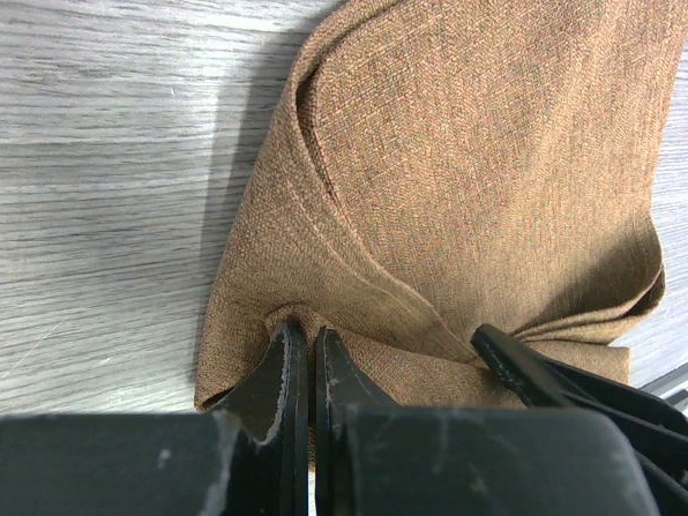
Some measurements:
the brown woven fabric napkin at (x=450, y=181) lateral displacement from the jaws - Right: 5 centimeters
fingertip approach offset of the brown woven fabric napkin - 5 centimeters
